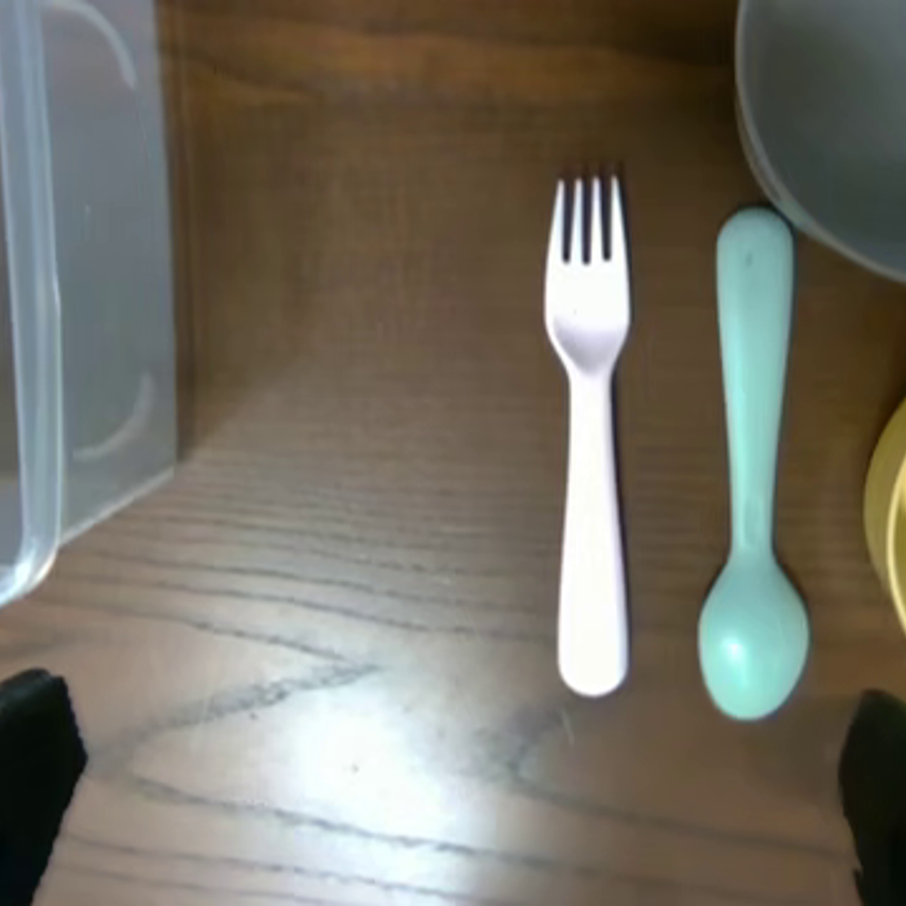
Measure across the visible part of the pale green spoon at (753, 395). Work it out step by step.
Real span: about 16.0 cm
Edge pixels: (753, 210), (753, 718)
Span in pixels = 718 - 210 = 508 px
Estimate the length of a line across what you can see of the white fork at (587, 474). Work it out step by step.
Real span: about 16.2 cm
Edge pixels: (587, 179), (587, 695)
Span in pixels = 695 - 179 = 516 px
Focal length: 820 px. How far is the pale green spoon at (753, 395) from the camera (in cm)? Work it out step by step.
Depth = focal length * real span / span in pixels = 820 * 16.0 / 508 = 25.8 cm
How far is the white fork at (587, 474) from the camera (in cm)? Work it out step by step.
Depth = focal length * real span / span in pixels = 820 * 16.2 / 516 = 25.7 cm
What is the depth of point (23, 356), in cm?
27.0
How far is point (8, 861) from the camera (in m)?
0.083
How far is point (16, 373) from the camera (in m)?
0.271
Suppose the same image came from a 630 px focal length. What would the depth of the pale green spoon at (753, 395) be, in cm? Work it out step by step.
Depth = focal length * real span / span in pixels = 630 * 16.0 / 508 = 19.8 cm
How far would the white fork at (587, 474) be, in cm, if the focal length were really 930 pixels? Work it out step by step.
Depth = focal length * real span / span in pixels = 930 * 16.2 / 516 = 29.2 cm
